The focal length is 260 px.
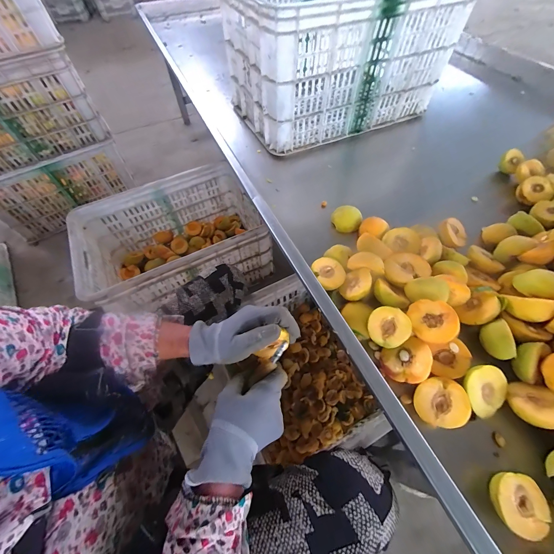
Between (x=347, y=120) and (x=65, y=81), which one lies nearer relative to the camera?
(x=347, y=120)

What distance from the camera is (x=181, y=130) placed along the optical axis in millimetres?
1421

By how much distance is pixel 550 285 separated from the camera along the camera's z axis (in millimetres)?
362

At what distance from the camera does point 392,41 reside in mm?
555

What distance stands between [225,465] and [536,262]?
21.29 inches

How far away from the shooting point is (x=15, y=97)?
0.757m

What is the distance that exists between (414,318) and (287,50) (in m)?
0.523

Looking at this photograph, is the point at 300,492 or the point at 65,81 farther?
the point at 65,81

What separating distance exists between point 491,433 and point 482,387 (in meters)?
0.063

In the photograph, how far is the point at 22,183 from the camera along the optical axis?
2.980 ft

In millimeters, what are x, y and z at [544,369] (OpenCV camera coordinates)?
(350, 121, 334)

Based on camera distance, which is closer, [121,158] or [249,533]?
[249,533]

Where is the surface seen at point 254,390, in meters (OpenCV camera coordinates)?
(-0.026, 0.132, 0.298)

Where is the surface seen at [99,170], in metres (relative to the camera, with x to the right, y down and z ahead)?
(-0.712, -0.425, 1.023)

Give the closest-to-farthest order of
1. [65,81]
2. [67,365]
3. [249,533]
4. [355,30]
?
[249,533] < [67,365] < [355,30] < [65,81]

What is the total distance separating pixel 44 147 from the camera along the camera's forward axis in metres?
0.877

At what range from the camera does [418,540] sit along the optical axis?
54.3 centimetres

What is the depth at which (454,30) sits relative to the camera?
59.4cm

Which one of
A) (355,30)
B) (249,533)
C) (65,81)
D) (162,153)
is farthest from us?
(162,153)

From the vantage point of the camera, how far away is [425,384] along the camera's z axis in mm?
336

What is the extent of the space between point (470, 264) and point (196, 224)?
0.866 meters

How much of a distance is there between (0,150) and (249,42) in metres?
0.872

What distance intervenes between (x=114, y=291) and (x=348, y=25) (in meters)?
0.749
